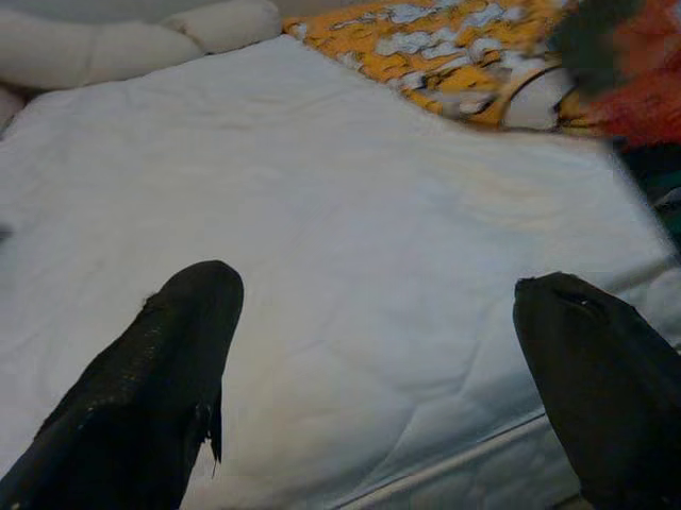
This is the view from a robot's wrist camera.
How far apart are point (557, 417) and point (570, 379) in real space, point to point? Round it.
About 1 cm apart.
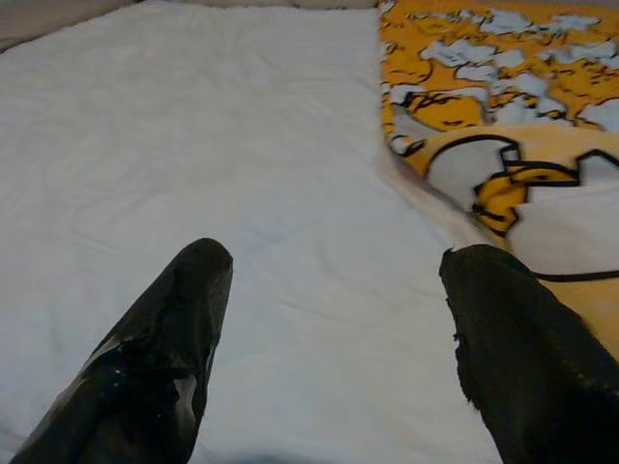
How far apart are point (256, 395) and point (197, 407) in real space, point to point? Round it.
About 21 cm apart.
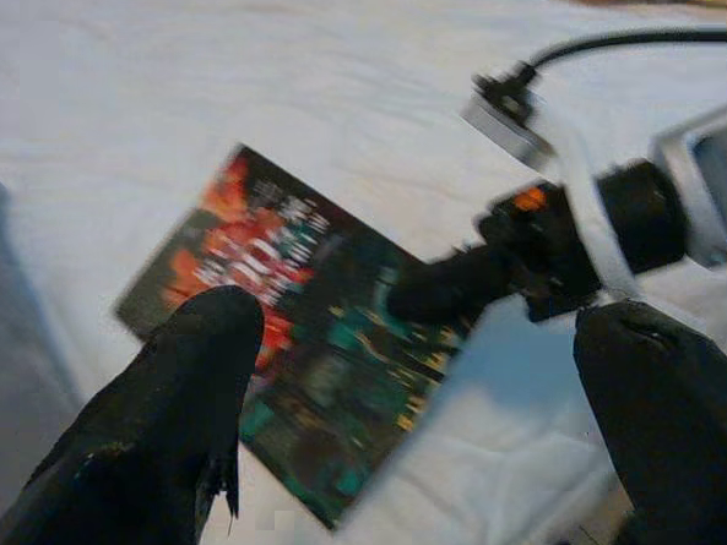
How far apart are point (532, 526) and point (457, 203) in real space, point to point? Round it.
About 23 cm apart.
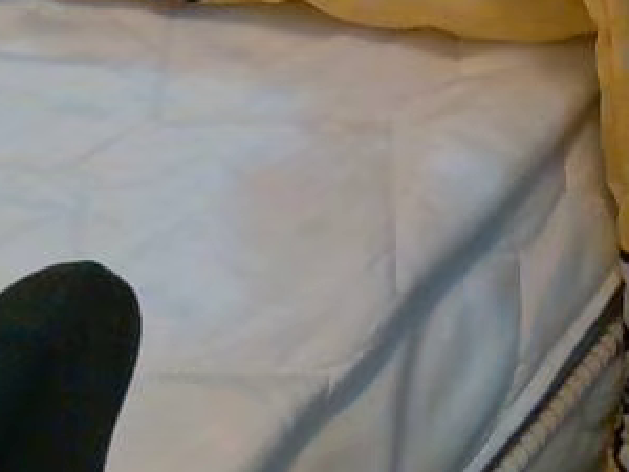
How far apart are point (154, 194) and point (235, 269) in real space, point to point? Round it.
About 5 cm apart.
